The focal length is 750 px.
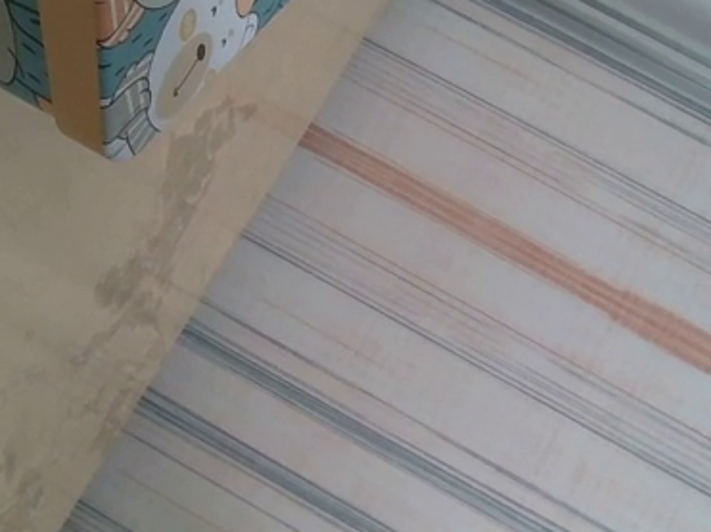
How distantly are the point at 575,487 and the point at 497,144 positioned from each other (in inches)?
13.30

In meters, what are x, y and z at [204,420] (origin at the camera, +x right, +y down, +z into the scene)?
(-0.139, 0.141, 0.679)

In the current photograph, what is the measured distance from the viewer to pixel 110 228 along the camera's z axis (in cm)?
38.8

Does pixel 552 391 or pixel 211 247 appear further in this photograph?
pixel 552 391

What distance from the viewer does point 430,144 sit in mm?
754

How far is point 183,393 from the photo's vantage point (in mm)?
683

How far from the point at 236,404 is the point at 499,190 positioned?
0.327 m

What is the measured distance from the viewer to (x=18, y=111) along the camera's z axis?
0.265 m

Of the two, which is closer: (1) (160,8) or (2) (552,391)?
(1) (160,8)

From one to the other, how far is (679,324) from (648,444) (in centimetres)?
12.0

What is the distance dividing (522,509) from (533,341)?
0.156 m

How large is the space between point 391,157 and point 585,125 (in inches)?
7.84

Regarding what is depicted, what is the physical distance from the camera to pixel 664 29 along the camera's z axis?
79.5cm

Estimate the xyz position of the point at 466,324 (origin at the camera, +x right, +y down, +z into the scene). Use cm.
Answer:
(10.5, 5.6, 71.3)

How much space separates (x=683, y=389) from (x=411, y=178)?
0.328 metres

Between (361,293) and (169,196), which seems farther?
(361,293)

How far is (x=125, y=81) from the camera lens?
16.8cm

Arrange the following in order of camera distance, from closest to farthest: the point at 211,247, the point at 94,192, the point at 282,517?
the point at 94,192, the point at 211,247, the point at 282,517

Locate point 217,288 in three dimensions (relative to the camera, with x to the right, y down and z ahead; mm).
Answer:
(-131, 21, 709)

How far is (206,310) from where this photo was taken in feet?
2.305

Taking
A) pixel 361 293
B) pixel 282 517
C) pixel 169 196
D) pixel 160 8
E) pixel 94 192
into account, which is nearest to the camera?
pixel 160 8

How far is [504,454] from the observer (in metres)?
0.686

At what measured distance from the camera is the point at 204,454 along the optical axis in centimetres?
67.1
